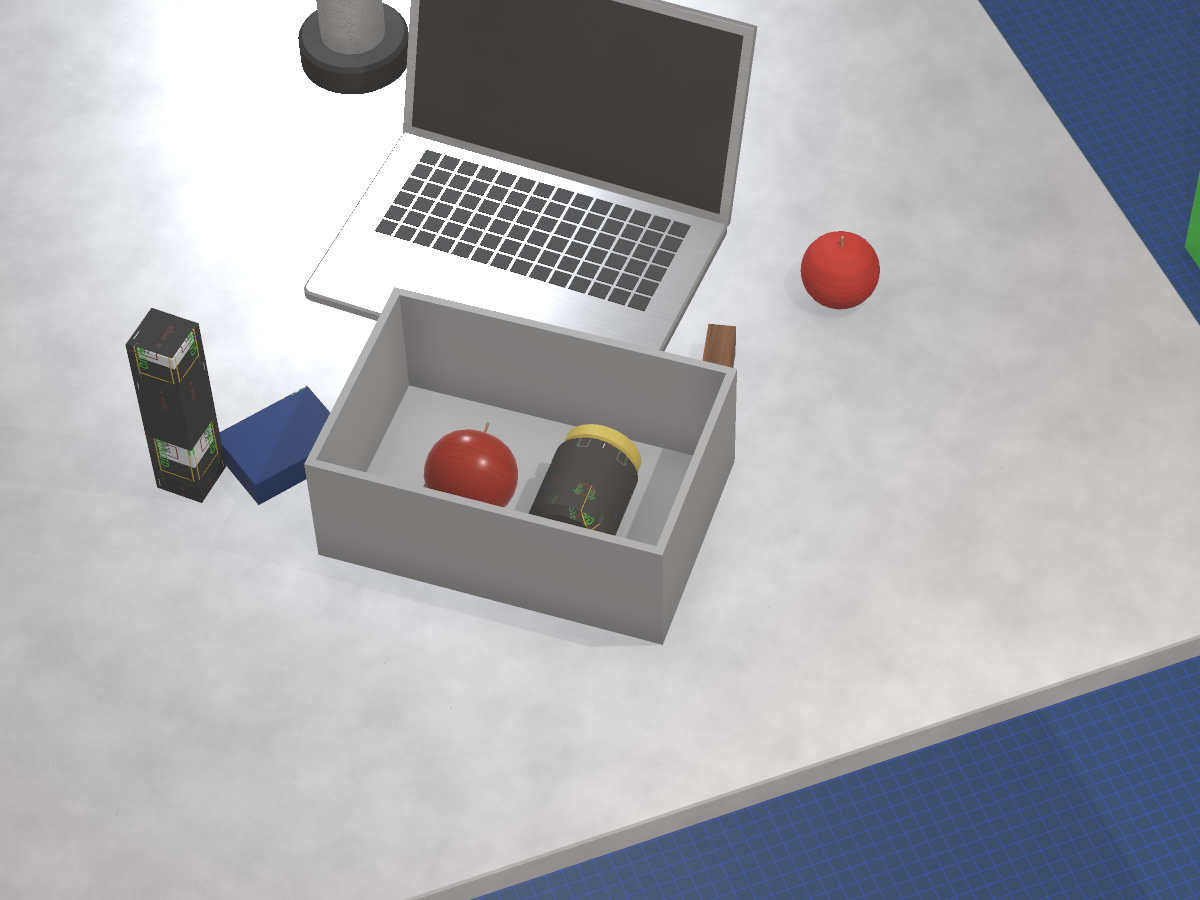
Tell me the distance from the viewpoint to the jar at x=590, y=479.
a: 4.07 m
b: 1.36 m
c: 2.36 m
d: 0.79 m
c
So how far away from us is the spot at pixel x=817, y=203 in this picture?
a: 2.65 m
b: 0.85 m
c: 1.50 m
a
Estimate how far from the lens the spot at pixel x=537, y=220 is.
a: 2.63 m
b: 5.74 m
a
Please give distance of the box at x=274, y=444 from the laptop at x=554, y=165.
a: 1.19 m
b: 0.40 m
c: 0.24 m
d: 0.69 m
b
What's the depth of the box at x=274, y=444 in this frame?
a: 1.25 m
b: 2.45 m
b
